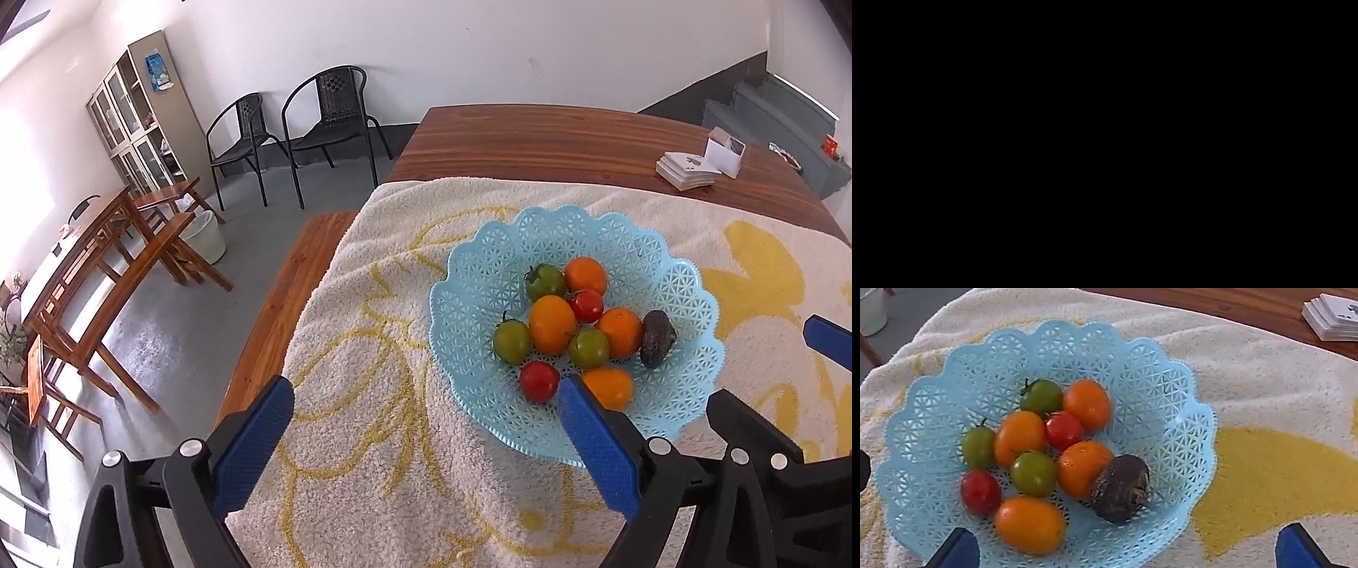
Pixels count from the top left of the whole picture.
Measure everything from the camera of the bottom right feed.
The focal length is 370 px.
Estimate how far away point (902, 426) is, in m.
0.221
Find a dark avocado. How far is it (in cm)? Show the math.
Pixel: (1121, 487)
Edges: (1102, 518), (1142, 460)
Size in the image = √((1142 - 1102)² + (518 - 460)²) = 70 px
True size ≈ 4.1 cm
Depth = focal length · true size / size in the image = 370 · 4.1 / 70 = 21.7 cm
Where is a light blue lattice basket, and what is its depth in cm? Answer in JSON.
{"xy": [933, 412], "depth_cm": 24.8}
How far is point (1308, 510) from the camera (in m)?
0.234
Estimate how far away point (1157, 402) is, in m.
0.264
